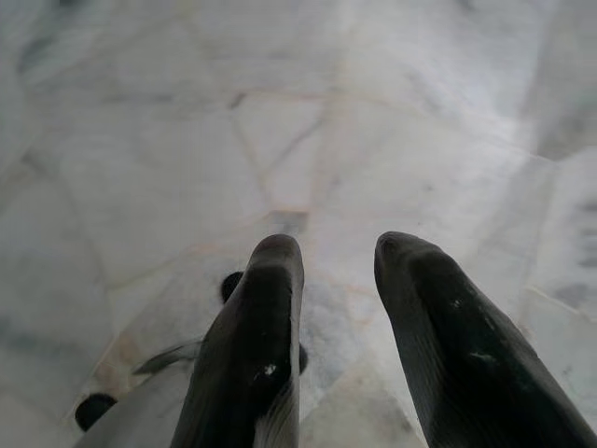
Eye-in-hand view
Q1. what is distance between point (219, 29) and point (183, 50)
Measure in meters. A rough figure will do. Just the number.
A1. 0.09

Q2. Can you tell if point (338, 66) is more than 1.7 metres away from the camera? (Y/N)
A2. N

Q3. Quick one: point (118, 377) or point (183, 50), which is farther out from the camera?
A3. point (183, 50)

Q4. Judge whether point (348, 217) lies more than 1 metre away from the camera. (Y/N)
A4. N

